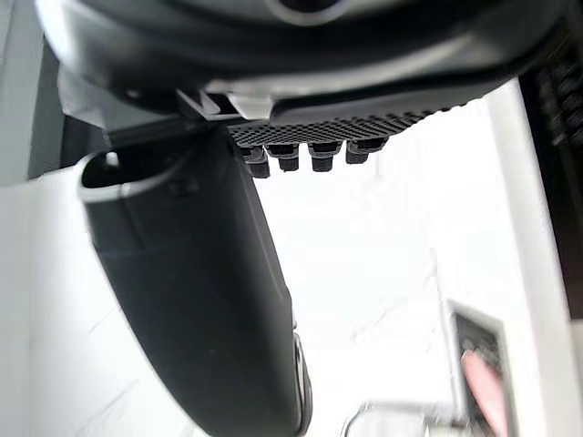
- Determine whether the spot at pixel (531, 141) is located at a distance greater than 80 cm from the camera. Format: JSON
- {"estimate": false}
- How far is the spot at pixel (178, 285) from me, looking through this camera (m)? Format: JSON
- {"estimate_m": 0.052}
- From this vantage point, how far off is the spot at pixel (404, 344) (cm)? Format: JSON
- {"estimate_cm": 86.6}
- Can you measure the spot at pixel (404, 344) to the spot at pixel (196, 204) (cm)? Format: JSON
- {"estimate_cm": 97.8}
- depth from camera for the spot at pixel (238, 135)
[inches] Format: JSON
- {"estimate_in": 2.9}
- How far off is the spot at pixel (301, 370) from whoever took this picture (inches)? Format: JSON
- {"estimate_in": 3.3}
